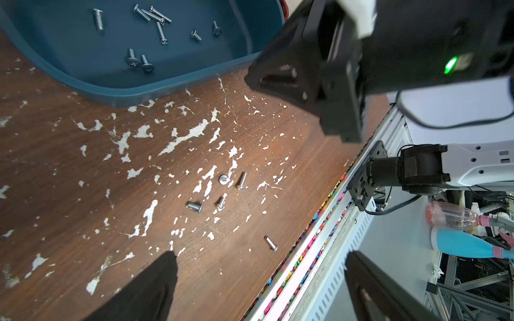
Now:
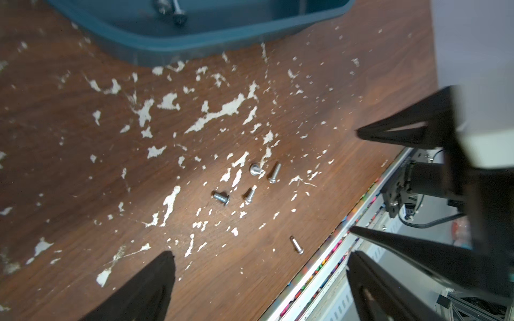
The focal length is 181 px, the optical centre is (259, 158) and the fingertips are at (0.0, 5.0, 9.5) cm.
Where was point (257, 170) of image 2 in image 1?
[226, 180]
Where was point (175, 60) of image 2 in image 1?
[146, 99]
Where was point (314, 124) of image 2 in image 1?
[273, 136]
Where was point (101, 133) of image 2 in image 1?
[87, 162]
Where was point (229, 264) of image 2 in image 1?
[208, 266]
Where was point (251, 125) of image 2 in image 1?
[216, 143]
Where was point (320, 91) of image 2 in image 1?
[275, 109]
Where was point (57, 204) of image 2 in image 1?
[51, 224]
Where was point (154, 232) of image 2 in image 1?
[137, 242]
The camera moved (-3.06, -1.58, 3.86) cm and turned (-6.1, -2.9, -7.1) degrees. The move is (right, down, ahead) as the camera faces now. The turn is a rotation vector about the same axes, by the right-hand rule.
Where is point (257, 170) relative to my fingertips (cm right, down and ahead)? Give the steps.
Same point in image 1: (226, 180)
Lens distortion: small
Without the rotation = (226, 180) rotated by (6.1, 2.9, 7.1) degrees = (234, 157)
Disparity in x = 234 - 257 = -23 px
Pixels from centre = 234 - 259 = -25 px
Depth = (focal length × move right - pixels from centre × move ahead) / disparity = (181 × (-3.06) - (-25) × 3.86) / (-23) = (-553.86 - (-96.5)) / (-23) = -457.36 / (-23) = 19.9 cm
Right of the camera = (x - centre x) × depth / focal length = (257 - 259) × 19.9 / 181 = -0.2 cm
Down from the camera = (y - centre y) × depth / focal length = (170 - 158) × 19.9 / 181 = 1.3 cm
From the fingertips = (right, down, depth) - fingertips = (-0.2, 1.3, 19.9) - (0.0, 5.0, 9.5) = (-0.2, -3.7, 10.4) cm
If I closed now, would that point be between the fingertips? no
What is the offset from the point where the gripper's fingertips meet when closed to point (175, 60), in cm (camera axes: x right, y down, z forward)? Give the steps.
Same point in image 1: (146, 99)
Lens distortion: small
Without the rotation = (146, 99) rotated by (6.1, 2.9, 7.1) degrees = (163, 66)
Disparity in x = 163 - 175 = -12 px
Pixels from centre = 163 - 259 = -96 px
Depth = (focal length × move right - pixels from centre × move ahead) / disparity = (181 × (-3.06) - (-96) × 3.86) / (-12) = (-553.86 - (-370.56)) / (-12) = -183.3 / (-12) = 15.3 cm
Right of the camera ≈ -7.1 cm
Down from the camera ≈ -7.8 cm
From the fingertips = (right, down, depth) - fingertips = (-7.1, -7.8, 15.3) - (0.0, 5.0, 9.5) = (-7.1, -12.8, 5.8) cm
If I closed now, would that point be between the fingertips? no
